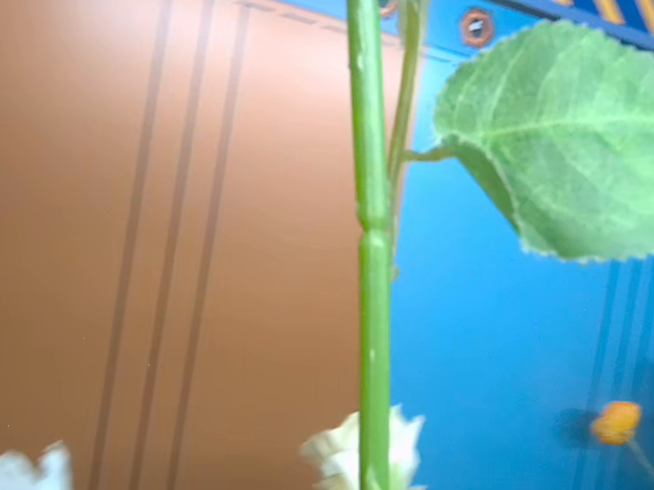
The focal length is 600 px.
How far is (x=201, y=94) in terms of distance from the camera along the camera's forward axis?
59.3 centimetres

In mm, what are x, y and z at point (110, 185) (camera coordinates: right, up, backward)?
(-202, 54, -584)

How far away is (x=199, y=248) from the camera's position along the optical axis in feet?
2.02

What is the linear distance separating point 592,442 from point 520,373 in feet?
0.52

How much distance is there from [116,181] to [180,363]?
0.592ft

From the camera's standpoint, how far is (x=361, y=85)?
0.283 feet

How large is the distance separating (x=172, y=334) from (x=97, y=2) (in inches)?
11.93

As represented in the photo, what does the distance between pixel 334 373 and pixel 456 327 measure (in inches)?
6.19

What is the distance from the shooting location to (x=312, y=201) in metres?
0.64

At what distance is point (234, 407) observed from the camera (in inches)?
25.52

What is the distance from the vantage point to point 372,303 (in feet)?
0.29

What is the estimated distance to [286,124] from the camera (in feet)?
2.03

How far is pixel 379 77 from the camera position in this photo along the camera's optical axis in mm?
86

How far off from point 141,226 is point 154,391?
0.16m

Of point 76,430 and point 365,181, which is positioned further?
point 76,430

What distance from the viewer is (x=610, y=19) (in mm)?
698

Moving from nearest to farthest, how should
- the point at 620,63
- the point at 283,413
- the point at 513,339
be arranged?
the point at 620,63 → the point at 283,413 → the point at 513,339

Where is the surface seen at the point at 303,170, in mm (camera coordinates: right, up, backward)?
(-22, 75, -631)

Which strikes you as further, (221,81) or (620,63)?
(221,81)

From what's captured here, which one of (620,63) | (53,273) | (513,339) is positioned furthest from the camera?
(513,339)

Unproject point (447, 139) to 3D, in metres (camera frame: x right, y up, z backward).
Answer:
(0.018, 0.015, -0.089)

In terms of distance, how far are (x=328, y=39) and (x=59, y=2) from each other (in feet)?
0.82

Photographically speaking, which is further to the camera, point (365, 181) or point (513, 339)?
point (513, 339)
